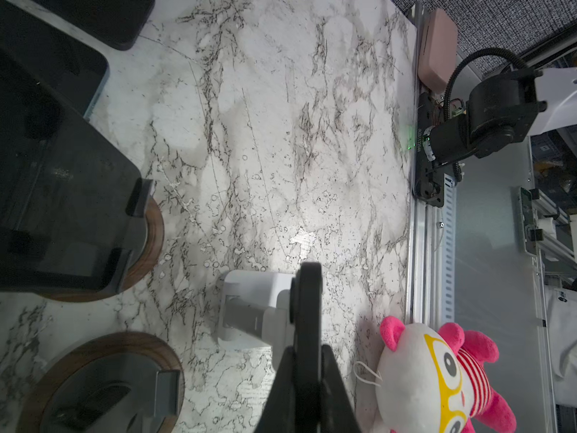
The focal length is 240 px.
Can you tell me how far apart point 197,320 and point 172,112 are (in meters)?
0.179

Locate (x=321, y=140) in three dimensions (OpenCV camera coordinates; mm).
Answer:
(44, -92, 315)

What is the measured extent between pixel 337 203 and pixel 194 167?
173 mm

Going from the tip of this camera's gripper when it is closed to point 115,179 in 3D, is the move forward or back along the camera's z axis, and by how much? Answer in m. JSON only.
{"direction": "forward", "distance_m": 0.047}

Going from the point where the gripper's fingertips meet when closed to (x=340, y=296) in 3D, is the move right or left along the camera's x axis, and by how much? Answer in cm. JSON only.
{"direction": "right", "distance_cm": 5.9}

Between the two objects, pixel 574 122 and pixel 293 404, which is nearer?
pixel 293 404

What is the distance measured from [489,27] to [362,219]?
1.808 ft

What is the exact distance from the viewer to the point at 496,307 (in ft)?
1.530

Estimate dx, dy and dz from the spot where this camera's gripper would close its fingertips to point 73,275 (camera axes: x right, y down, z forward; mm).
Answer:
(-107, -27, 28)

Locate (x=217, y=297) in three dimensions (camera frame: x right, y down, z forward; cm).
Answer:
(-6.4, 7.1, 22.6)

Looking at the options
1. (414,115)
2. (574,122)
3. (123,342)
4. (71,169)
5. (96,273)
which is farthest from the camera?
(414,115)

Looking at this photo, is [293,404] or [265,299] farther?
[265,299]

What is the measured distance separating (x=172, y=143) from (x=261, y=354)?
20.5 cm

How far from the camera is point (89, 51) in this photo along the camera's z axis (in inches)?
8.08

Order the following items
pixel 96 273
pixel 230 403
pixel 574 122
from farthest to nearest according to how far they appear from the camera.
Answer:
pixel 574 122 → pixel 230 403 → pixel 96 273

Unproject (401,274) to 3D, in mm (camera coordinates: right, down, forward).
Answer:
(168, 80, 348)

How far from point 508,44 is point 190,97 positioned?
719mm

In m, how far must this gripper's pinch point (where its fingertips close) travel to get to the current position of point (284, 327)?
0.048

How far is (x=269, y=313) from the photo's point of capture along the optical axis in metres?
0.155

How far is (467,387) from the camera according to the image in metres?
0.256

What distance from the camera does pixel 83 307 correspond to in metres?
0.183

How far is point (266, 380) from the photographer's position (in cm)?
23.4

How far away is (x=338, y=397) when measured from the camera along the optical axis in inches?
2.55

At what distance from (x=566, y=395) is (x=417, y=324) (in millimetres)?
786

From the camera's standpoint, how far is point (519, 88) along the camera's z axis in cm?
29.9

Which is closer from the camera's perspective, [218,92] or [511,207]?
[218,92]

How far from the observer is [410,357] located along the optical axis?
25.2 centimetres
